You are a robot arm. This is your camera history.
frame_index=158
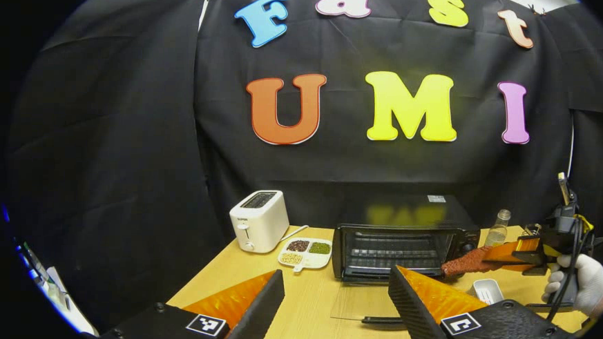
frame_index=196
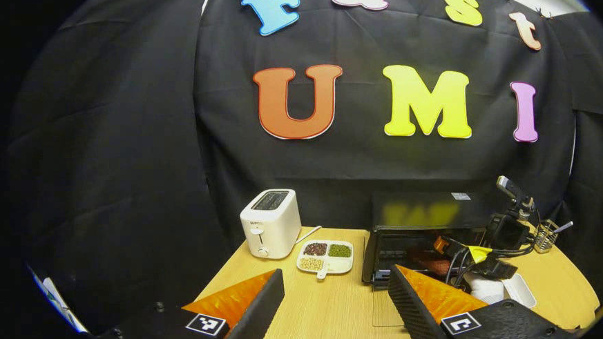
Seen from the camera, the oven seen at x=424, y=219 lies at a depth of 39.0 centimeters.
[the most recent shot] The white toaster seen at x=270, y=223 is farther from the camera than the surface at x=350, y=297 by 12.1 centimeters.
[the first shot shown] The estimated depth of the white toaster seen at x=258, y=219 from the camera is 59.1 centimeters.
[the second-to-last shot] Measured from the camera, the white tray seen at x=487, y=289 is 29.9 centimeters away.
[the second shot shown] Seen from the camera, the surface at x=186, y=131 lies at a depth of 69.0 centimeters.
